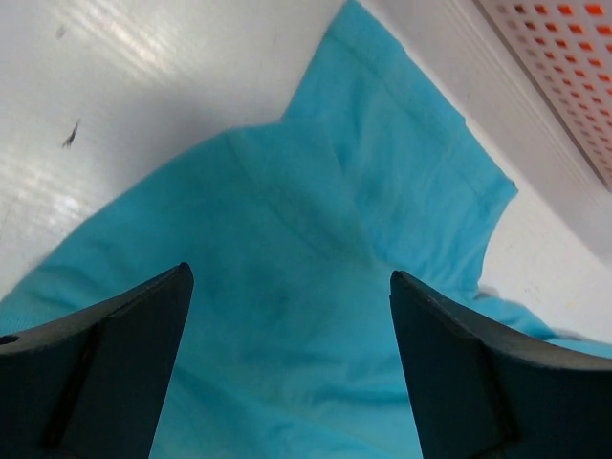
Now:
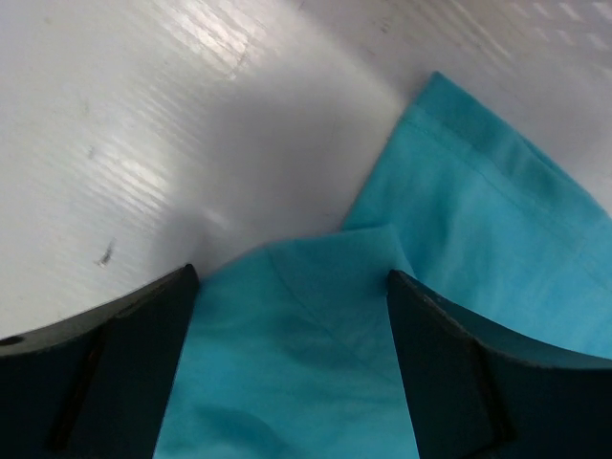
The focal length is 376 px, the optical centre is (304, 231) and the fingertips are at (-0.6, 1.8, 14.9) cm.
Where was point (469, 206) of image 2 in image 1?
[376, 109]
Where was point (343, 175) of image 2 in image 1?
[283, 76]
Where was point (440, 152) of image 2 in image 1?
[354, 63]
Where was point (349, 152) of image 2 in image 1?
[287, 57]
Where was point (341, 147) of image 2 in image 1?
[281, 52]
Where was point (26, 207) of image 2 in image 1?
out of view
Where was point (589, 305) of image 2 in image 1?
[458, 197]
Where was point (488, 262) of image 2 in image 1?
[389, 157]
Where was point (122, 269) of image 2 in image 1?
[87, 153]
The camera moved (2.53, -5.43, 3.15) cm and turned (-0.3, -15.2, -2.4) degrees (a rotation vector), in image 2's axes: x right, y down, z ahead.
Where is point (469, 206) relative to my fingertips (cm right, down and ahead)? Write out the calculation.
Same point in image 1: (376, 109)
Lens distortion: small
Corrected for the turn = (376, 109) rotated by (0.3, 15.2, 2.4) degrees = (494, 101)
Shift in y = 101 − 206 = -105 px
Pixels from centre = 101 − 231 = -130 px
Depth = (focal length × move down − pixels from centre × move ahead) / shift = (376 × (-5.43) − (-130) × 3.15) / (-105) = (-2041.68 − (-409.5)) / (-105) = -1632.18 / (-105) = 15.5 cm
Right of the camera = (x − centre x) × depth / focal length = (469 − 304) × 15.5 / 376 = 6.8 cm
Down from the camera = (y − centre y) × depth / focal length = (206 − 231) × 15.5 / 376 = -1.0 cm
Offset = (right, down, depth) − fingertips = (6.8, -1.0, 15.5) − (-0.6, 1.8, 14.9) = (7.4, -2.8, 0.6) cm
Between the fingers? no
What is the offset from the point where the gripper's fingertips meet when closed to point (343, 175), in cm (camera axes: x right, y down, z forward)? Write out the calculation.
Same point in image 1: (283, 76)
Lens distortion: small
Corrected for the turn = (283, 76) rotated by (0.3, 15.2, 2.4) degrees = (391, 71)
Shift in y = 71 − 175 = -104 px
Pixels from centre = 71 − 231 = -160 px
Depth = (focal length × move down − pixels from centre × move ahead) / shift = (376 × (-5.43) − (-160) × 3.15) / (-104) = (-2041.68 − (-504)) / (-104) = -1537.68 / (-104) = 14.8 cm
Right of the camera = (x − centre x) × depth / focal length = (343 − 304) × 14.8 / 376 = 1.5 cm
Down from the camera = (y − centre y) × depth / focal length = (175 − 231) × 14.8 / 376 = -2.2 cm
Offset = (right, down, depth) − fingertips = (1.5, -2.2, 14.8) − (-0.6, 1.8, 14.9) = (2.1, -4.0, -0.1) cm
Between the fingers? no
